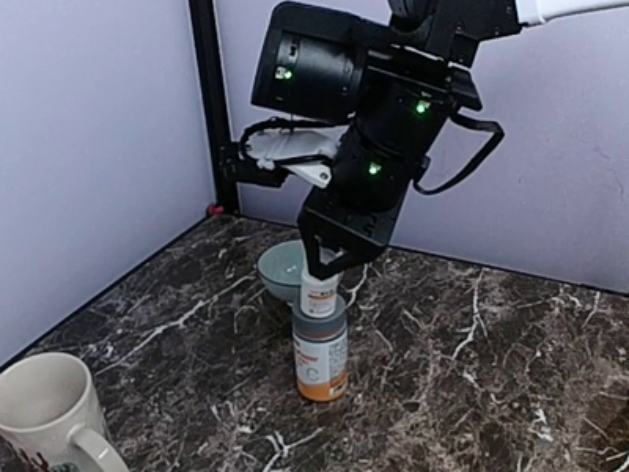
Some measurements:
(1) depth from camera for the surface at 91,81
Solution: 69.1 cm
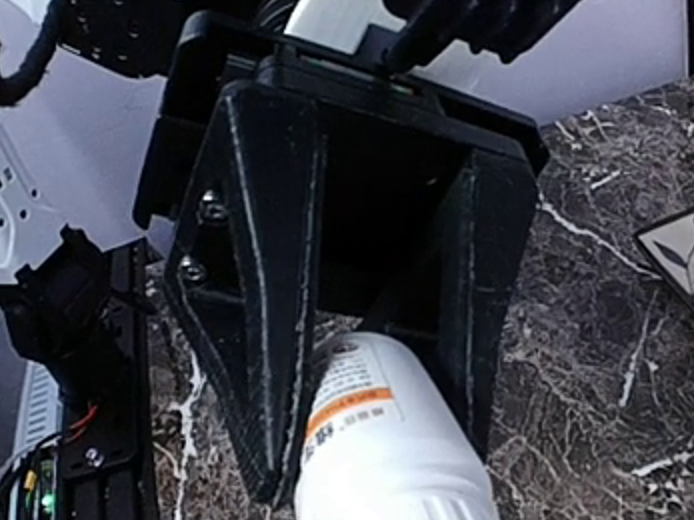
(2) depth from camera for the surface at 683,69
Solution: 80.2 cm
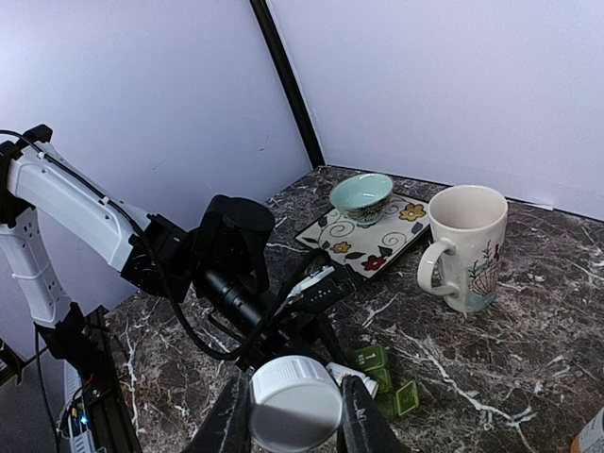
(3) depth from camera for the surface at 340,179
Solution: 80.0 cm
